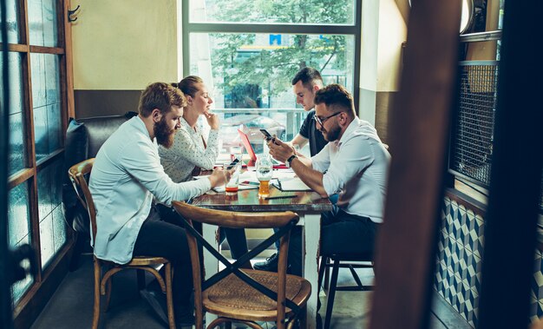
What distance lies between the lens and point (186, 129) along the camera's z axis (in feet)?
12.2

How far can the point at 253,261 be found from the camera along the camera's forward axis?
4.21 metres

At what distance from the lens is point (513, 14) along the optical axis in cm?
22

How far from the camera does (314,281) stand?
2.74 meters

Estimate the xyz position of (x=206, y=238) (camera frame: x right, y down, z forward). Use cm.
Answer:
(-30, 34, 275)

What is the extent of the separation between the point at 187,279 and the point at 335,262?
781 mm

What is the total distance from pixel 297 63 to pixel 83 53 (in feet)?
5.25

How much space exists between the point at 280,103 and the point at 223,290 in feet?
8.00

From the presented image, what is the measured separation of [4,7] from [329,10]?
457 centimetres

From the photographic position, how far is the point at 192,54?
4.60 m

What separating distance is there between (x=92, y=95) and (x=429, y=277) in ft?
14.0

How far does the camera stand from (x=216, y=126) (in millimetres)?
3885

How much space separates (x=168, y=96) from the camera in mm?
3021

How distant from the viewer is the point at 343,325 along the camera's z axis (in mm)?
3279

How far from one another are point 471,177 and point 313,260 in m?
0.86

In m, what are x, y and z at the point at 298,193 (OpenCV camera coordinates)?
(0.14, 0.14, 3.00)

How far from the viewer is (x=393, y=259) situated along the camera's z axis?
0.71ft

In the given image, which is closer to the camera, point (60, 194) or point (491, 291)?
point (491, 291)

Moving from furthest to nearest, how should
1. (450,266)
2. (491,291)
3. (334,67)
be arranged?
(334,67) → (450,266) → (491,291)

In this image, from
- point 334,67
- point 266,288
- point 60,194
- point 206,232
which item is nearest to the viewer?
point 266,288

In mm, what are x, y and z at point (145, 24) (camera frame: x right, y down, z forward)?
(-899, -994, 4254)

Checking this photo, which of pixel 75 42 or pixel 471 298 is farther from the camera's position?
pixel 75 42
